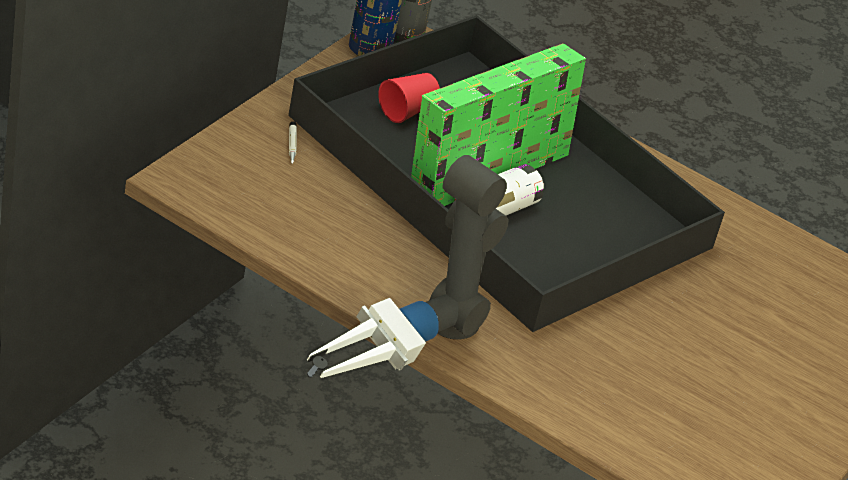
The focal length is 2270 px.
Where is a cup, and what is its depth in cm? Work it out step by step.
Location: (405, 95)
Edge pixels: (406, 77), (413, 115)
Span in the image = √((413 − 406)² + (115 − 77)²) = 39 px
True span ≈ 6.4 cm
Depth = focal length × true span ÷ span in the image = 2270 × 6.4 ÷ 39 = 372.5 cm
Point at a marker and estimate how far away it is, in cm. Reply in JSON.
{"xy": [292, 140], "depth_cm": 362.9}
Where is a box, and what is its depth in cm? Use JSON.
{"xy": [500, 118], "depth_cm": 355.4}
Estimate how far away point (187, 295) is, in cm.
439.2
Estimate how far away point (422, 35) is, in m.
3.809
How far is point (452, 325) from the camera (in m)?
3.271
